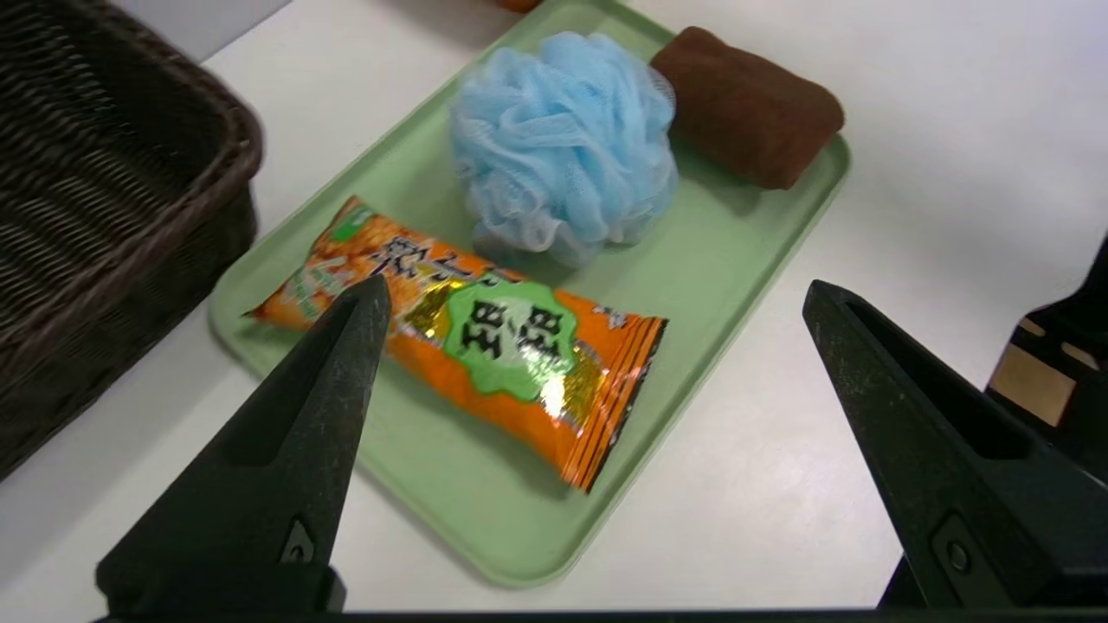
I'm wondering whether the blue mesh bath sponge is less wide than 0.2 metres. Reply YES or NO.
YES

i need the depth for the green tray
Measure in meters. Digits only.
0.379

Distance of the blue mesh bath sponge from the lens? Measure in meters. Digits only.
0.289

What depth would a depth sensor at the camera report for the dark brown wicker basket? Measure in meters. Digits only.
0.374

